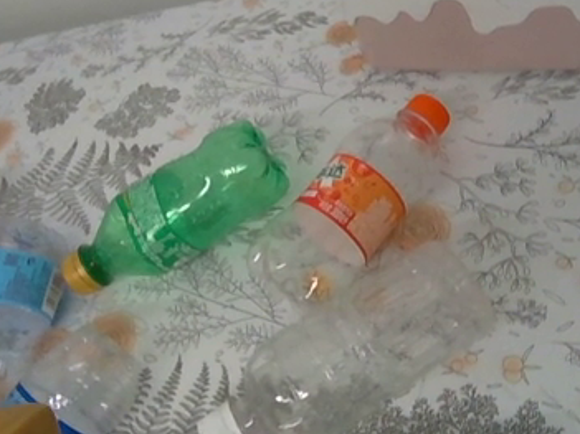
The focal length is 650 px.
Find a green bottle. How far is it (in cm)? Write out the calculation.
Pixel: (225, 183)
Edge pixels: (69, 285), (268, 152)
Apparent span = √((268 - 69)² + (285 - 152)²) = 239 px
Real span ≈ 15.8 cm
Distance = focal length × real span / apparent span = 650 × 15.8 / 239 = 43.0 cm
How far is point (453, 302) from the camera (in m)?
0.34
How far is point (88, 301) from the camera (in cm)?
44.6
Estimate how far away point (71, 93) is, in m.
0.57
